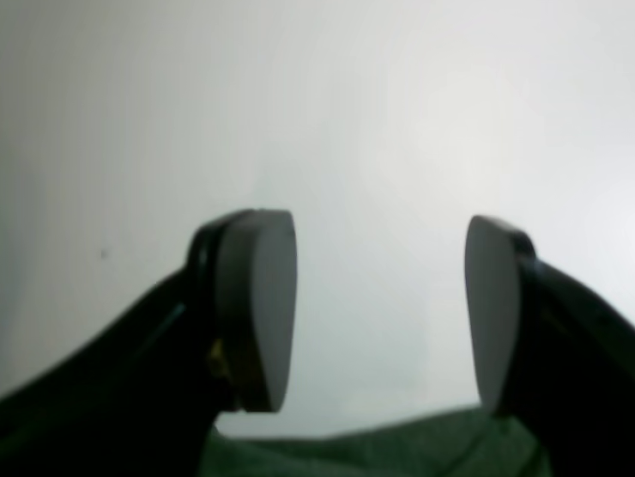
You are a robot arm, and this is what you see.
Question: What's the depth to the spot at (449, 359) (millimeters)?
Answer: 258 mm

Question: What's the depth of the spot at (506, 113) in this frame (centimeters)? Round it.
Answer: 31 cm

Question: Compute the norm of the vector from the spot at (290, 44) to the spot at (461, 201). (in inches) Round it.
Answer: 7 in

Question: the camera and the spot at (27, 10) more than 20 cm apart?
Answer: yes

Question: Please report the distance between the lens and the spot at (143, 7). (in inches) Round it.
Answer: 15 in

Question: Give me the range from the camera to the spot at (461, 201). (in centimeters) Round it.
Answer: 29 cm

